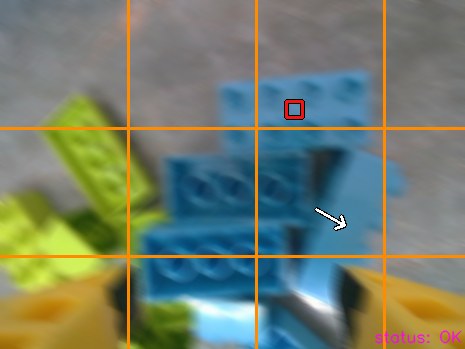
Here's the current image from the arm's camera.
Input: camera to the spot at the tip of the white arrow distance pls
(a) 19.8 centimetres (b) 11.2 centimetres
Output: (b)
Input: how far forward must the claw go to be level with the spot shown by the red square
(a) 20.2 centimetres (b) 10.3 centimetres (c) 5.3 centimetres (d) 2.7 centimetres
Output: (c)
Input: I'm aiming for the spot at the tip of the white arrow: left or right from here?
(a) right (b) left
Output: (a)
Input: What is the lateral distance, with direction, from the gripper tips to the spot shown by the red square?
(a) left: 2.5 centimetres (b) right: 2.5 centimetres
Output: (b)
